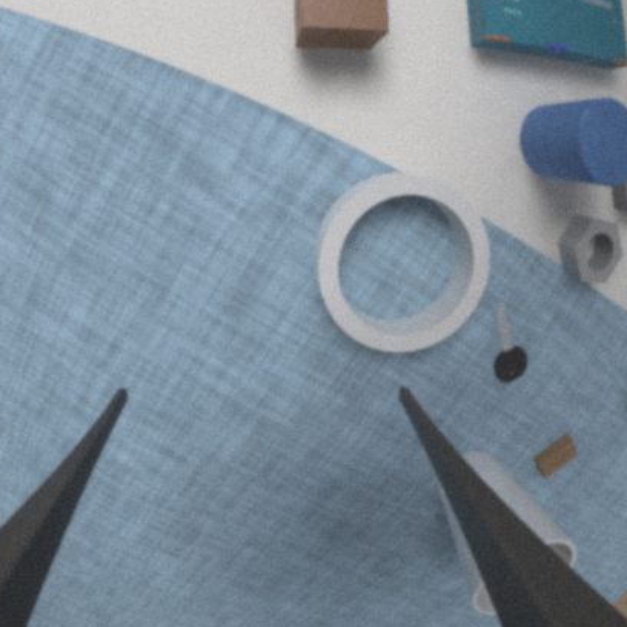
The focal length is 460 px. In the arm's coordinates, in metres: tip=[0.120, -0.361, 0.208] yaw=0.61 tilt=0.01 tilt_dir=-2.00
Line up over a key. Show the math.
Key: at (509, 352)
Spot straight below the gripper: (263, 274)
Gap right in the image: about 0.159 m
Gap up in the image: about -0.054 m
Image right, in the arm's axes = (cos(yaw), sin(yaw)) = (cos(0.61), sin(0.61)) = (0.820, 0.573)
Image up, in the arm's axes = (-sin(yaw), cos(yaw)) = (-0.573, 0.820)
Move = gap right * image right + gap up * image up = 0.159 * (0.820, 0.573) + (-0.054) * (-0.573, 0.820) = (0.161, 0.047) m
Target = tip + move = (0.120, -0.361) + (0.161, 0.047) = (0.281, -0.314) m
Length of the move = sqrt(0.161^2 + 0.047^2) = 0.168 m
Lined up to begin with (within 0.02 m)? 0.168 >= 0.02, so no
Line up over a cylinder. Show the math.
Cylinder: at (581, 142)
Spot straight below the gripper: (263, 274)
Gap right in the image: about 0.154 m
Gap up in the image: about 0.079 m
Image right, in the arm's axes = (cos(yaw), sin(yaw)) = (cos(0.61), sin(0.61)) = (0.820, 0.573)
Image up, in the arm's axes = (-sin(yaw), cos(yaw)) = (-0.573, 0.820)
Move = gap right * image right + gap up * image up = 0.154 * (0.820, 0.573) + 0.079 * (-0.573, 0.820) = (0.081, 0.153) m
Target = tip + move = (0.120, -0.361) + (0.081, 0.153) = (0.201, -0.208) m
Length of the move = sqrt(0.081^2 + 0.153^2) = 0.173 m
Lined up to begin with (within 0.02 m)? 0.173 >= 0.02, so no
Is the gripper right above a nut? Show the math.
Nut: at (601, 251)
Spot straight below the gripper: (263, 274)
Gap right in the image: about 0.221 m
Gap up in the image: about 0.014 m
Image right, in the arm's axes = (cos(yaw), sin(yaw)) = (cos(0.61), sin(0.61)) = (0.820, 0.573)
Image up, in the arm's axes = (-sin(yaw), cos(yaw)) = (-0.573, 0.820)
Move = gap right * image right + gap up * image up = 0.221 * (0.820, 0.573) + 0.014 * (-0.573, 0.820) = (0.173, 0.138) m
Target = tip + move = (0.120, -0.361) + (0.173, 0.138) = (0.293, -0.223) m
Length of the move = sqrt(0.173^2 + 0.138^2) = 0.221 m
Lined up (within 0.02 m)? 0.221 >= 0.02, so no
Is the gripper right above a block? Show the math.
Block: at (555, 455)
Spot straight below the gripper: (263, 274)
Gap right in the image: about 0.218 m
Gap up in the image: about -0.142 m
Image right, in the arm's axes = (cos(yaw), sin(yaw)) = (cos(0.61), sin(0.61)) = (0.820, 0.573)
Image up, in the arm's axes = (-sin(yaw), cos(yaw)) = (-0.573, 0.820)
Move = gap right * image right + gap up * image up = 0.218 * (0.820, 0.573) + (-0.142) * (-0.573, 0.820) = (0.260, 0.008) m
Target = tip + move = (0.120, -0.361) + (0.260, 0.008) = (0.380, -0.353) m
Length of the move = sqrt(0.260^2 + 0.008^2) = 0.260 m
Lined up (within 0.02 m)? 0.260 >= 0.02, so no
